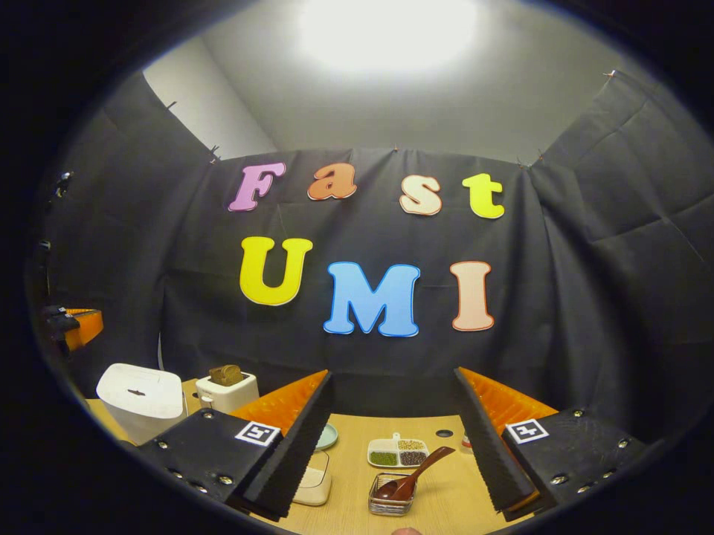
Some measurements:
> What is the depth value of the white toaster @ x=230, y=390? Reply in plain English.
The camera sees the white toaster @ x=230, y=390 at a depth of 51.0 cm.
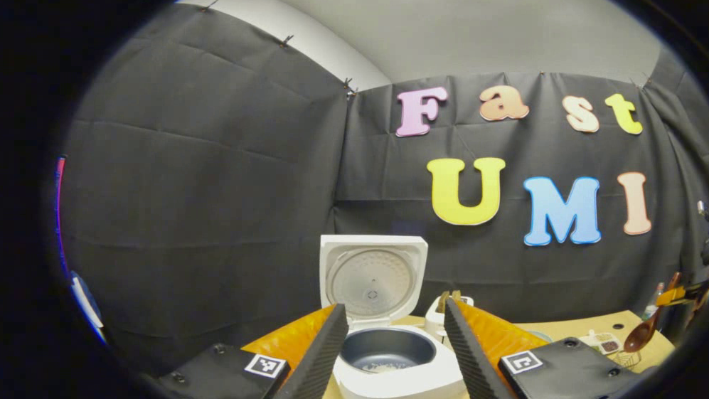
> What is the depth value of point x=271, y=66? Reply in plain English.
The camera sees point x=271, y=66 at a depth of 94.5 cm.
